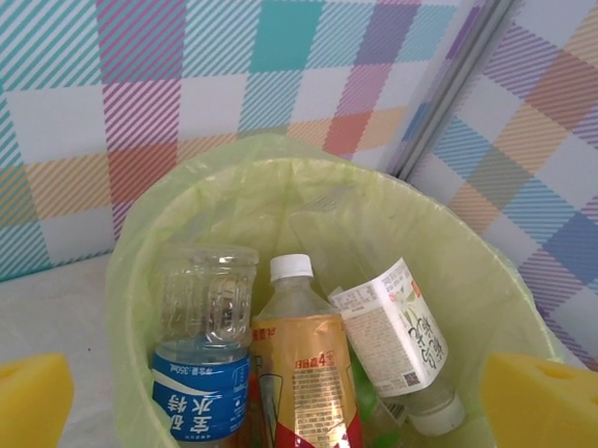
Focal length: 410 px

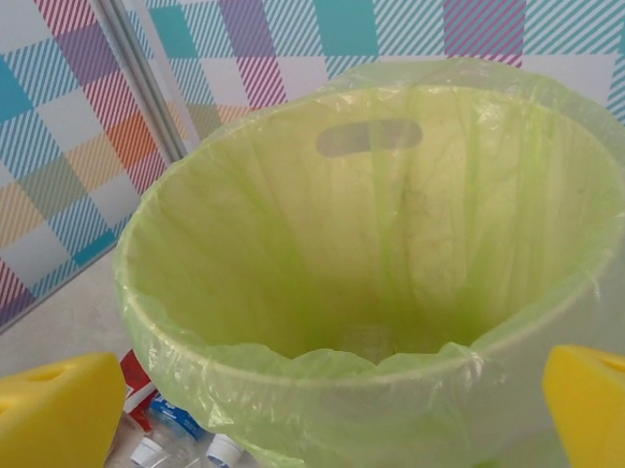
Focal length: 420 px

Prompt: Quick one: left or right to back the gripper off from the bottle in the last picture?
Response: Right

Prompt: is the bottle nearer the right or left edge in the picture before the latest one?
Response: Left

